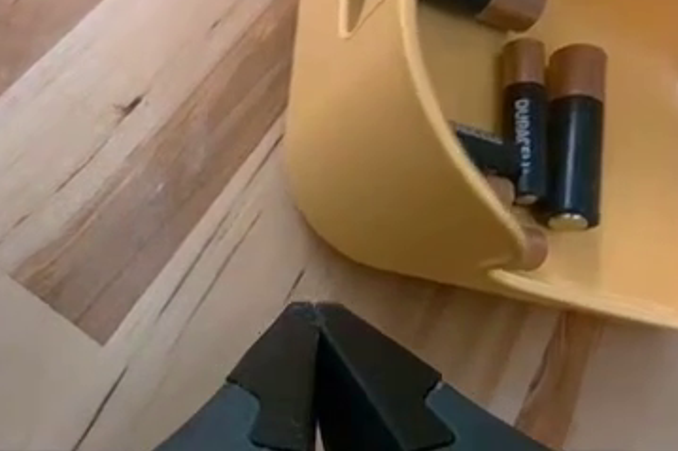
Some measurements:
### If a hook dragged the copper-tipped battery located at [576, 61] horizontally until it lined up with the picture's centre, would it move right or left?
Left.

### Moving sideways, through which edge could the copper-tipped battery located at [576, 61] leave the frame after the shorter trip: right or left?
Right.

